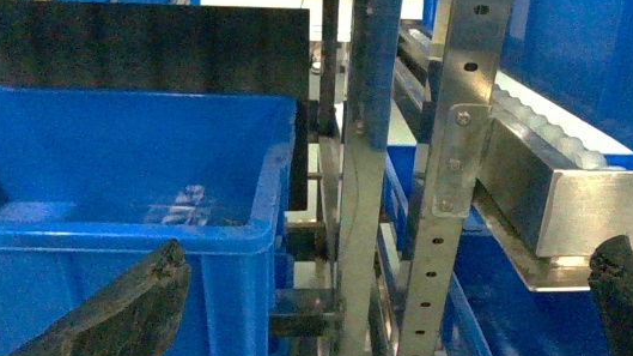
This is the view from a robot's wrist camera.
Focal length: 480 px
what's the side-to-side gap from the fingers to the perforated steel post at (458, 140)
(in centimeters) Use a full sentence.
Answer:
The lateral offset of the perforated steel post at (458, 140) from the gripper fingertips is 9.2 centimeters to the right.
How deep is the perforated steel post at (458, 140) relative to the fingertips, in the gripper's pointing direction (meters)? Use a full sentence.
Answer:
Looking down the gripper's axis, the fingertips are behind the perforated steel post at (458, 140) by 0.317 meters.
